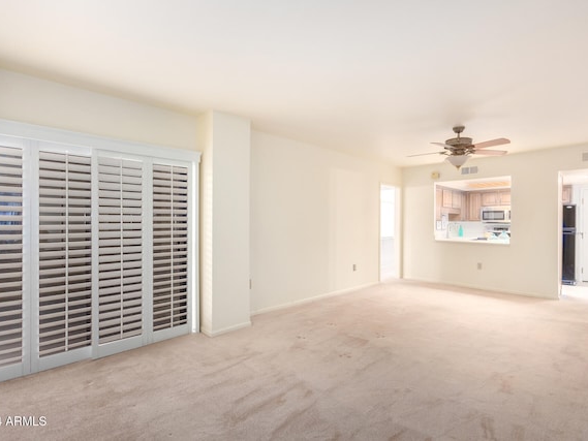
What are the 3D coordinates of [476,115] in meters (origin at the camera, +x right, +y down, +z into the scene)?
(2.00, -1.15, 3.52)

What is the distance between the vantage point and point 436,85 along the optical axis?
111 inches

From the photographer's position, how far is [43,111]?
9.44 ft

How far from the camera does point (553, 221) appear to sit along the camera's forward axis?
5088 millimetres

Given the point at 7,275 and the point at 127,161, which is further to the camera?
the point at 127,161

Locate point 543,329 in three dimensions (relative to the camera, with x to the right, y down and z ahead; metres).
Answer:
(2.89, 1.27, 3.71)

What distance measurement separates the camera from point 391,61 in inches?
95.4

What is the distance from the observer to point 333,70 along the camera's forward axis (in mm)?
2595

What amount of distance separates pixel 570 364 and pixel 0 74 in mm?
5384

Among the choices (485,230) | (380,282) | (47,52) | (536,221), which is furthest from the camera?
(485,230)

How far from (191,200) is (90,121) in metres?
1.19

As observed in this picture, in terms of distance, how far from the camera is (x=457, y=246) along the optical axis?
6.21 meters

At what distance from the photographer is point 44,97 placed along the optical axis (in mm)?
2887

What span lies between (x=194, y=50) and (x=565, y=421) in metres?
3.50

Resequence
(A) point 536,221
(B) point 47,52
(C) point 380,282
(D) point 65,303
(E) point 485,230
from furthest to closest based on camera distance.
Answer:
(E) point 485,230 > (C) point 380,282 > (A) point 536,221 > (D) point 65,303 > (B) point 47,52

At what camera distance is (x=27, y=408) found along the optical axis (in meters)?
2.28

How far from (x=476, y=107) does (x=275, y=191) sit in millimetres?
2597

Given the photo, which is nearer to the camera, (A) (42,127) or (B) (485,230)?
(A) (42,127)

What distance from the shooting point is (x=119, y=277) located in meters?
3.19

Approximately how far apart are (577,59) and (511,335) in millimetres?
2762

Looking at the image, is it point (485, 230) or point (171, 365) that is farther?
point (485, 230)

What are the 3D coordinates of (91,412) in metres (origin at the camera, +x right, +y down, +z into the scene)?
(-1.35, 1.28, 2.23)

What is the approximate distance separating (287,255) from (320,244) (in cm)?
71
